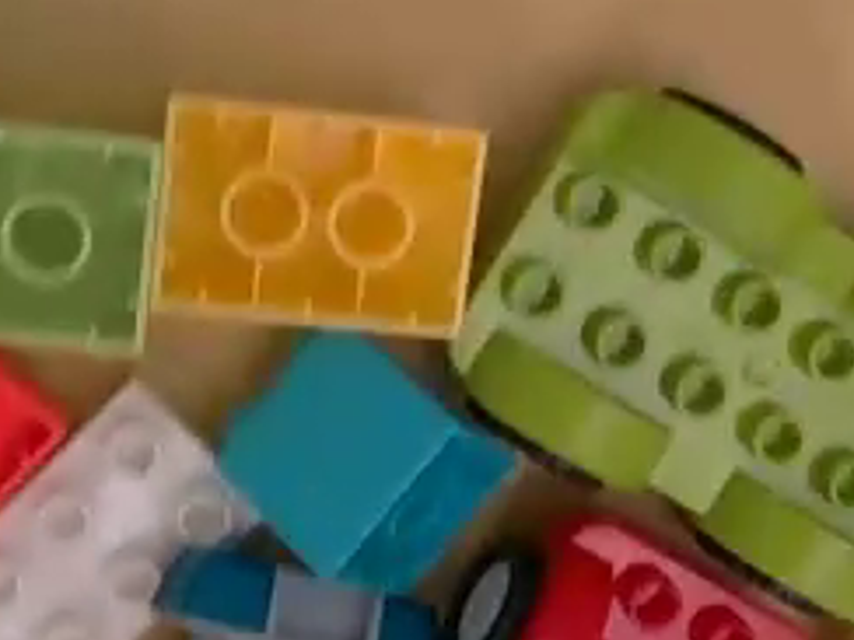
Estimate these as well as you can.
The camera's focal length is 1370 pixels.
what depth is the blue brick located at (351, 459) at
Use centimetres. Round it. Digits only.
22
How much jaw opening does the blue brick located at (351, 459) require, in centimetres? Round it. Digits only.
4
